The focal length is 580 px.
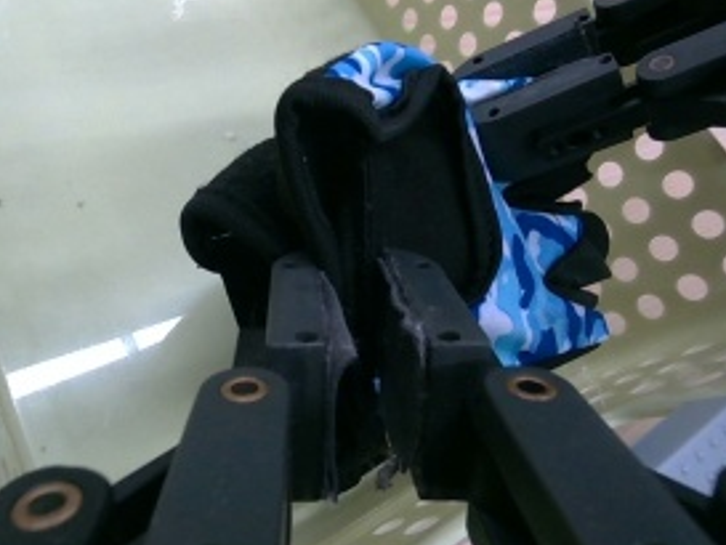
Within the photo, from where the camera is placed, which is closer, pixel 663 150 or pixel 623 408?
pixel 623 408

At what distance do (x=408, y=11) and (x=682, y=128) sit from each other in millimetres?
149

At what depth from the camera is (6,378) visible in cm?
14.1

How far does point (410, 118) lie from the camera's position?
0.105m

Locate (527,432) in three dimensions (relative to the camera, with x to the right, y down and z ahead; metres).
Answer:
(0.017, 0.017, 0.063)

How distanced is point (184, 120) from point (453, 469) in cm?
16.6

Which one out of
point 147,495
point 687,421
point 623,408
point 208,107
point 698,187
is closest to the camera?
point 147,495

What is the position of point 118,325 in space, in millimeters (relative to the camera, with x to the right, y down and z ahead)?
(-70, 15, 160)

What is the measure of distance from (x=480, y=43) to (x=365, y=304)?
165 mm

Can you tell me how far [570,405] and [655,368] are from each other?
13.8 centimetres

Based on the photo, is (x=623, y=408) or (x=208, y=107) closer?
(x=623, y=408)

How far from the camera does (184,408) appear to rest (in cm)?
15.9

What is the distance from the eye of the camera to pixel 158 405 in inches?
6.14

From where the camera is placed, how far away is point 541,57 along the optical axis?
0.155m

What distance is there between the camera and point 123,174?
0.591 feet

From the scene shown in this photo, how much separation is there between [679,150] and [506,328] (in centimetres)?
10.0

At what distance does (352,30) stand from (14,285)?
18.4 cm

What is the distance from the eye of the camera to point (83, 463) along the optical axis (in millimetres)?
141

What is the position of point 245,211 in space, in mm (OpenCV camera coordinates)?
(-21, -11, 100)

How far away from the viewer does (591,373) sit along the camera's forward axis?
215mm

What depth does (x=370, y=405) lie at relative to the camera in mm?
95

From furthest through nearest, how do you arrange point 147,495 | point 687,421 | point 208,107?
point 208,107 > point 687,421 > point 147,495

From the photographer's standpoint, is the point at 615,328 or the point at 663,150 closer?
the point at 663,150
